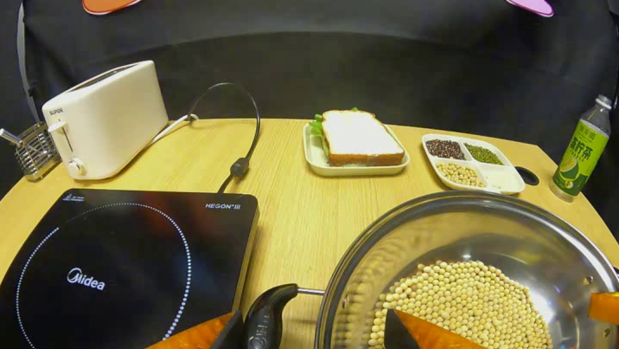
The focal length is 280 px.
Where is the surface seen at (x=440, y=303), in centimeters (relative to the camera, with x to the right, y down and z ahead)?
(10.4, 11.4, 17.8)

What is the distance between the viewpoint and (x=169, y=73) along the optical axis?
20.43 inches

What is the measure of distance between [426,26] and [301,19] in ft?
0.824

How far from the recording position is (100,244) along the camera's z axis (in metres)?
0.189

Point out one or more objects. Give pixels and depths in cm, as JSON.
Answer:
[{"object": "black induction cooktop", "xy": [117, 274], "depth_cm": 16.5}, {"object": "bean-filled steel pot", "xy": [532, 248], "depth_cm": 18.7}]

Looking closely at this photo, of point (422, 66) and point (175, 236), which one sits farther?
point (422, 66)

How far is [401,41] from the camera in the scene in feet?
1.575

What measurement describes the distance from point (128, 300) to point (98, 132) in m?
0.280

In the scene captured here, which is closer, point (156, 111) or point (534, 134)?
point (156, 111)

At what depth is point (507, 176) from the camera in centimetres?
33.7

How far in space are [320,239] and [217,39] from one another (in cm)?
49.1

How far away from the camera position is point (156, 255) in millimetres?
187

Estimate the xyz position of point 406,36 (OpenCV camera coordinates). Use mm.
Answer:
(190, -322, 473)

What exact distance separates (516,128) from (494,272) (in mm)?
530

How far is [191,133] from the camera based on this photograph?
470 millimetres

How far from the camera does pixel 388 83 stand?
1.758 feet

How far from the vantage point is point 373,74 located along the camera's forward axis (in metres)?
0.526

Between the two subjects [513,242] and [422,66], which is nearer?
[513,242]
